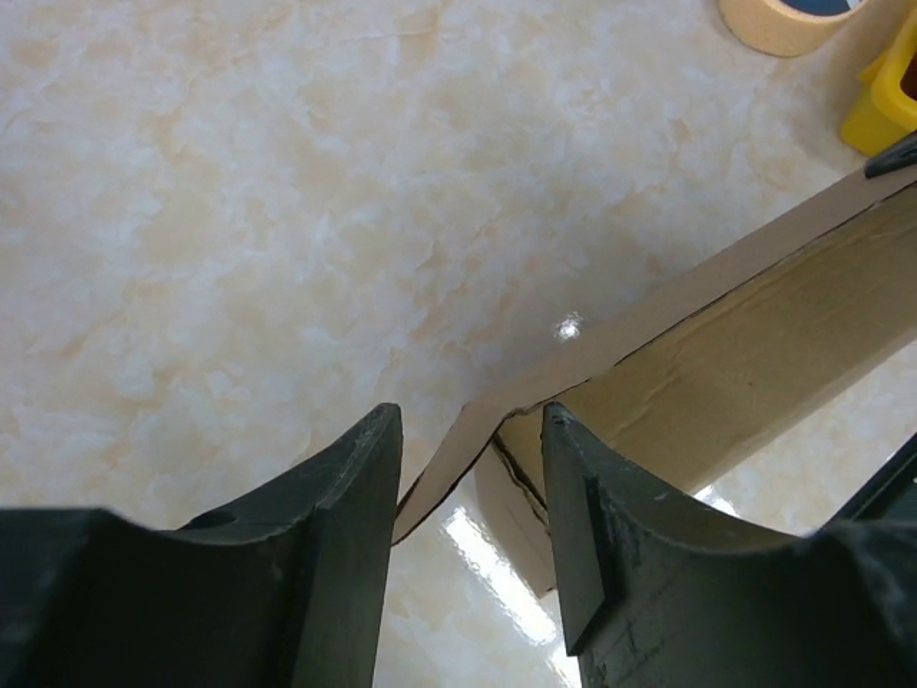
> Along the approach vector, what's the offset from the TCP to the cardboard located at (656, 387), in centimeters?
2.8 cm
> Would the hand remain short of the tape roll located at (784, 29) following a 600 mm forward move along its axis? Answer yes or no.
no
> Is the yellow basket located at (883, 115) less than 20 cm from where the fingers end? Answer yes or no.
no
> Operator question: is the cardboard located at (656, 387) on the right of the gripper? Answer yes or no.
yes
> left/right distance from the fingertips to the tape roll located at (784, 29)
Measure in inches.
9.3 in right
